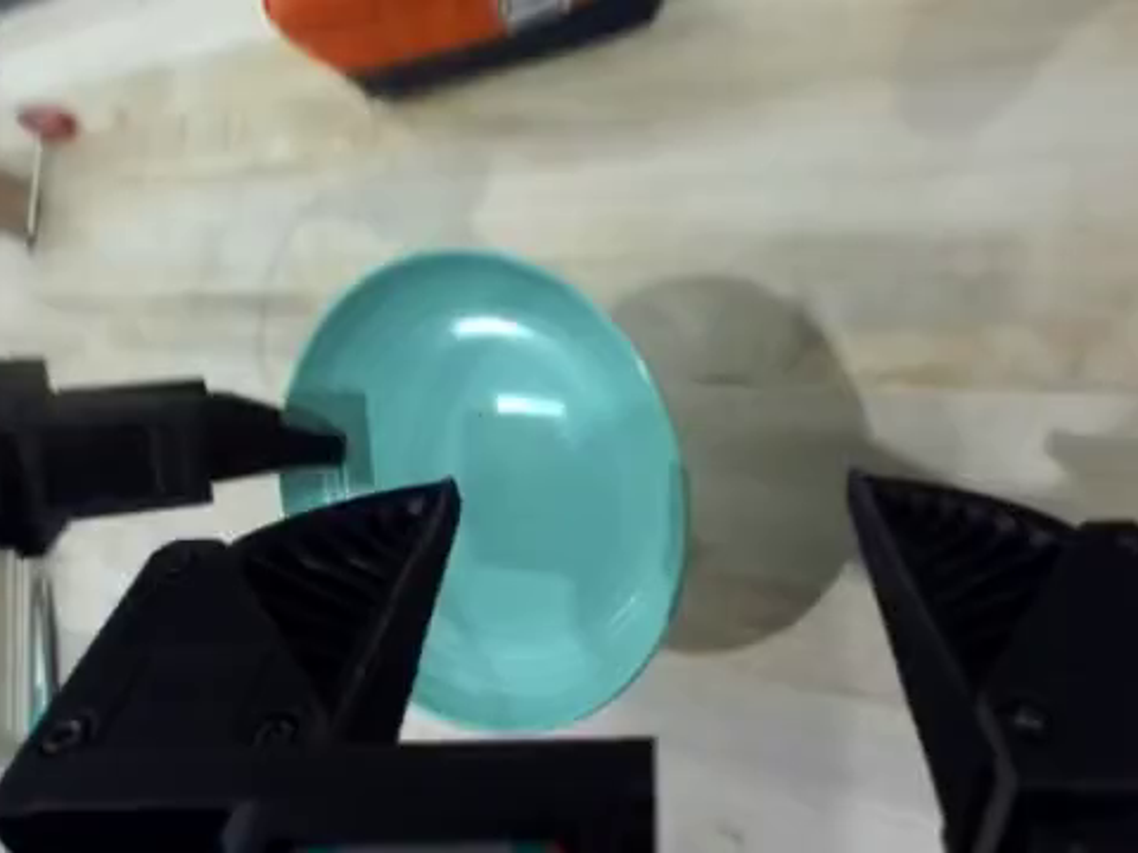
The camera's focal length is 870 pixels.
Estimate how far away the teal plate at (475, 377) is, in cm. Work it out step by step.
Physical span ≈ 17.0 cm
Edge pixels: (361, 285), (631, 680)
Span in pixels = √((631 - 361)² + (680 - 285)²) = 478 px
Distance from the camera = focal length × physical span / span in pixels = 870 × 17.0 / 478 = 30.9 cm
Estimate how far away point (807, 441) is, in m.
0.39
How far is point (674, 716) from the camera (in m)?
0.42
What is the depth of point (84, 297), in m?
0.72
